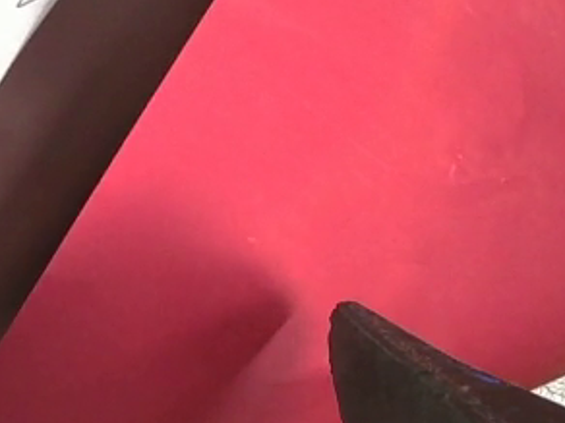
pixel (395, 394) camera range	12 cm
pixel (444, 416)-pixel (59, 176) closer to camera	Pixel (444, 416)
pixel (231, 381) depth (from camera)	18 cm
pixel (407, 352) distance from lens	12 cm
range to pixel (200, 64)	17 cm
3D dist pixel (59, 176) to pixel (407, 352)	11 cm
